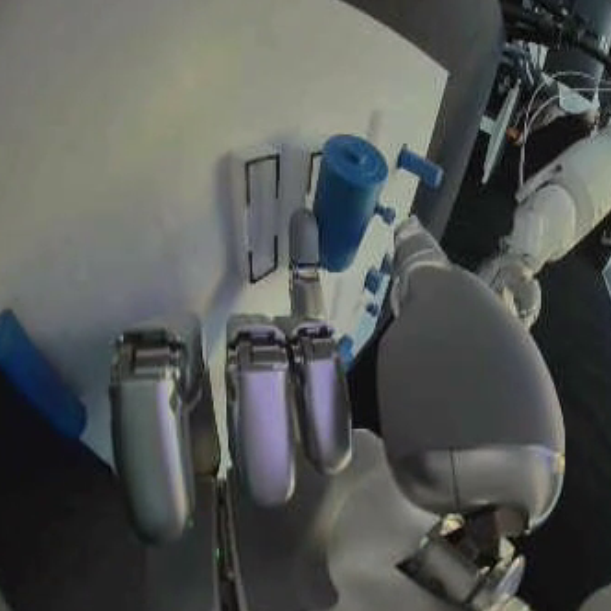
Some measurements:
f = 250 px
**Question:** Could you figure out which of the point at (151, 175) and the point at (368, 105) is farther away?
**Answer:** the point at (368, 105)

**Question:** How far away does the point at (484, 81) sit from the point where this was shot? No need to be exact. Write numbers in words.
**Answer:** thirty-four centimetres

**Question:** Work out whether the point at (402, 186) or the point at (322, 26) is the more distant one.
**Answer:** the point at (402, 186)

